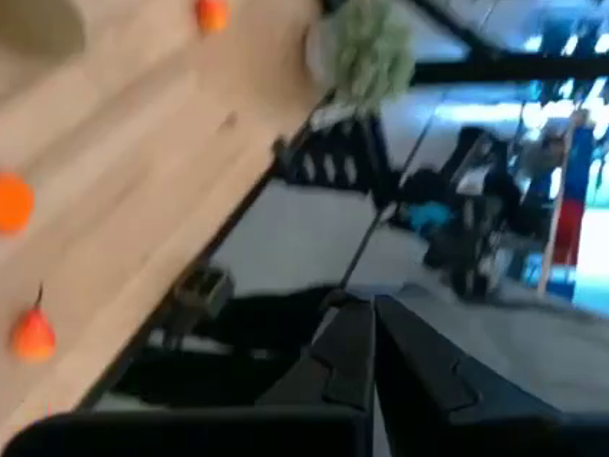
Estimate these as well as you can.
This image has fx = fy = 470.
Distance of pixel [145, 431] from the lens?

36 mm

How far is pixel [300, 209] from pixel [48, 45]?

2105 mm

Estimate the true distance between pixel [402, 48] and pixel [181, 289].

395 mm

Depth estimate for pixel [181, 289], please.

477 mm

